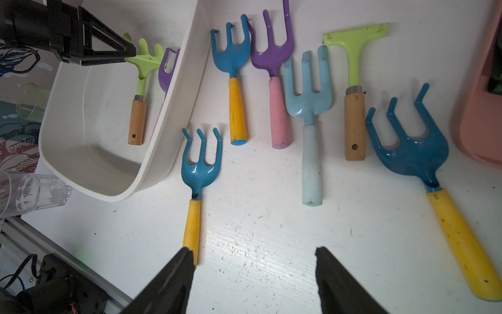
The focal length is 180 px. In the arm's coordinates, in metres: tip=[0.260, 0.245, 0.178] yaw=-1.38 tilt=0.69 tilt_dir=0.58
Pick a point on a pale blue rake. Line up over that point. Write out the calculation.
Pale blue rake: at (309, 108)
Going straight down, the gripper lands at: (286, 213)
Error right in the picture ≈ 0.039 m
Error up in the picture ≈ 0.138 m
Picture right, in the arm's axes = (cos(yaw), sin(yaw)) = (cos(-1.38), sin(-1.38)) = (0.190, -0.982)
Picture up, in the arm's axes = (-sin(yaw), cos(yaw)) = (0.982, 0.190)
Move = error right · picture right + error up · picture up = 0.039 · (0.190, -0.982) + 0.138 · (0.982, 0.190) = (0.143, -0.012) m
New position = tip + move = (0.260, 0.245) + (0.143, -0.012) = (0.403, 0.233) m
Distance to move = √(0.143² + (-0.012)²) = 0.144 m
Lined up before the move (within 0.02 m)? 0.144 ≥ 0.02, so no
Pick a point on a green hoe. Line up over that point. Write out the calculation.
Green hoe: at (355, 54)
Going straight down, the gripper lands at: (286, 213)
Error right in the picture ≈ 0.098 m
Error up in the picture ≈ 0.194 m
Picture right, in the arm's axes = (cos(yaw), sin(yaw)) = (cos(-1.38), sin(-1.38)) = (0.190, -0.982)
Picture up, in the arm's axes = (-sin(yaw), cos(yaw)) = (0.982, 0.190)
Move = error right · picture right + error up · picture up = 0.098 · (0.190, -0.982) + 0.194 · (0.982, 0.190) = (0.209, -0.059) m
New position = tip + move = (0.260, 0.245) + (0.209, -0.059) = (0.469, 0.186) m
Distance to move = √(0.209² + (-0.059)²) = 0.217 m
Lined up before the move (within 0.02 m)? 0.217 ≥ 0.02, so no
